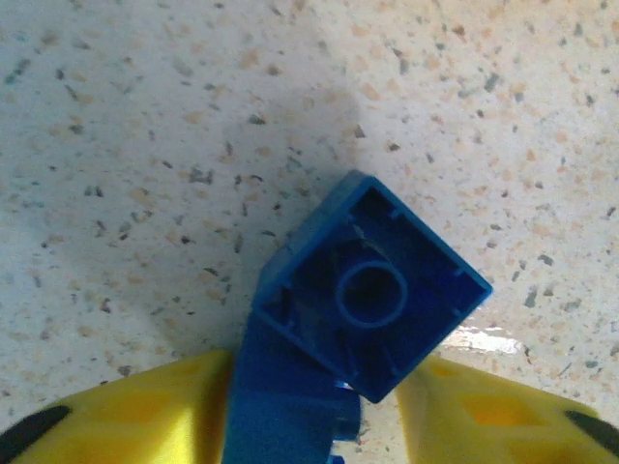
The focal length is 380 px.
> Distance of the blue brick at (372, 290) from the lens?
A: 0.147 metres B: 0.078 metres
B
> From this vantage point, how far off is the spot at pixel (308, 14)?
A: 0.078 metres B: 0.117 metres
A
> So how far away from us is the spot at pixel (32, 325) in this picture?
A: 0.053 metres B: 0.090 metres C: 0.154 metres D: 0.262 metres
B
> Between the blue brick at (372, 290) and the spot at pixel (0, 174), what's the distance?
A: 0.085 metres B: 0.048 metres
A
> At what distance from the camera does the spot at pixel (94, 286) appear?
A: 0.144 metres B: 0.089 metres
B
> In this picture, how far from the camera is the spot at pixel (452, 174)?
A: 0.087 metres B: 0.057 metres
A
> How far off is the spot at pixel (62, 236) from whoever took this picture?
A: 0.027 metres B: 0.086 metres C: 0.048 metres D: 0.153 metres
B
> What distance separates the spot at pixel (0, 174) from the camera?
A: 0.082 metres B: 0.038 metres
A
